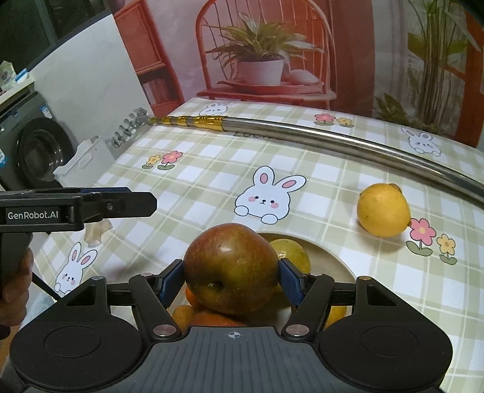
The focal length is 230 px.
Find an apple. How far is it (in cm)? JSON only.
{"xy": [231, 269], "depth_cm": 11.1}
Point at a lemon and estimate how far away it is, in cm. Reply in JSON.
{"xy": [383, 210], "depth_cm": 19.2}
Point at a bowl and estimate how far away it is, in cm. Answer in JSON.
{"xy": [333, 257], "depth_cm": 19.1}
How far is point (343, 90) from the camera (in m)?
0.528
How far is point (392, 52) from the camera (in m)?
0.362
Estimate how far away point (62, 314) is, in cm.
5.3
